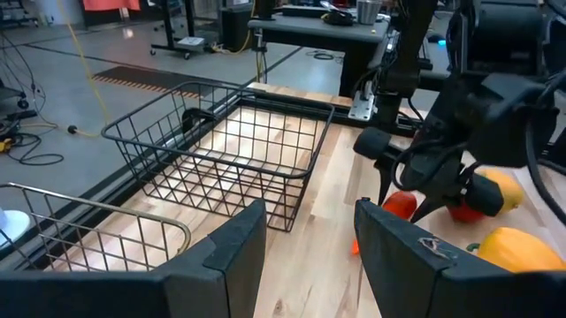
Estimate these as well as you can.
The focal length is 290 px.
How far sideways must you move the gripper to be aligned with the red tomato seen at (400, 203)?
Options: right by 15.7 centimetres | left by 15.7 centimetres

right by 15.7 centimetres

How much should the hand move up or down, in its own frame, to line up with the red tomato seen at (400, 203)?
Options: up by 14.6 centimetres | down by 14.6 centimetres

down by 14.6 centimetres

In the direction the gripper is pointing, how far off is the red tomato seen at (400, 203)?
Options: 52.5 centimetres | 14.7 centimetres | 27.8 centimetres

27.8 centimetres

